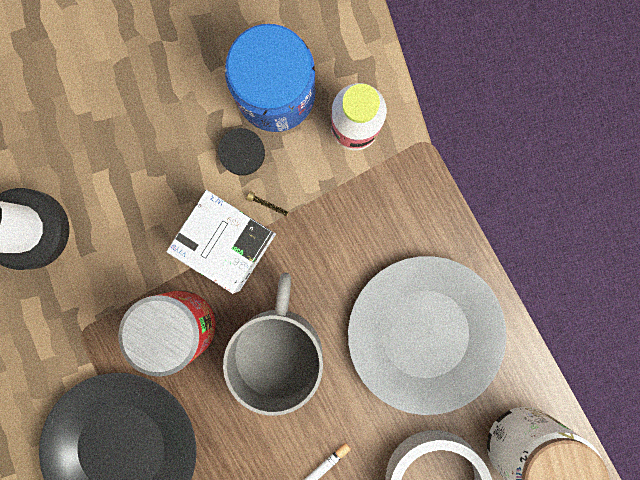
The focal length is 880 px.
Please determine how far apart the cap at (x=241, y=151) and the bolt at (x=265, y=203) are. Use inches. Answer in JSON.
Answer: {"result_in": 2.1}
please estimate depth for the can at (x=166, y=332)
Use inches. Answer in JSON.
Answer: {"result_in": 28.3}
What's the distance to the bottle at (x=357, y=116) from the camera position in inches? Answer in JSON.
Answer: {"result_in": 28.1}
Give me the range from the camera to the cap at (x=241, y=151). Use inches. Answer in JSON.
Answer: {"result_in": 32.6}
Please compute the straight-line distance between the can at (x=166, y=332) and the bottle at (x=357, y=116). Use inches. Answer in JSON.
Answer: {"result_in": 9.2}
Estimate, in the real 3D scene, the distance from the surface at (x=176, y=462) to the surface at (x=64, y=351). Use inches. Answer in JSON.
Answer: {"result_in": 5.9}
